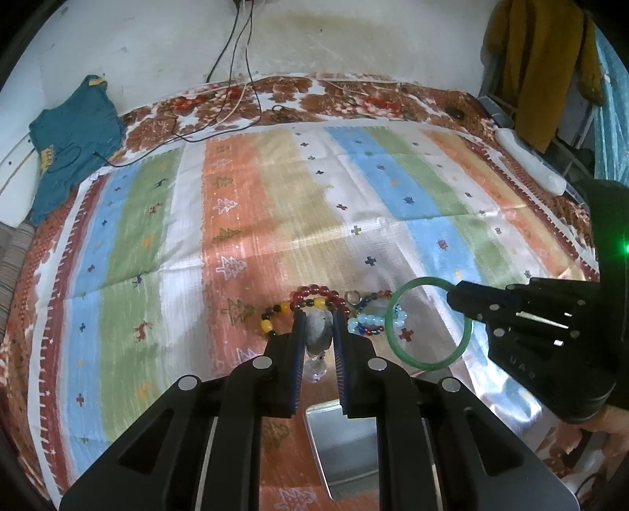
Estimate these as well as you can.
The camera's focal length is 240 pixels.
the spot at x=150, y=296 observed depth = 27.0 cm
the spot at x=473, y=128 observed depth = 76.7 cm
the spot at x=155, y=198 observed depth = 38.7 cm
the spot at x=227, y=276 observed depth = 30.6 cm
the spot at x=178, y=222 observed depth = 35.4 cm
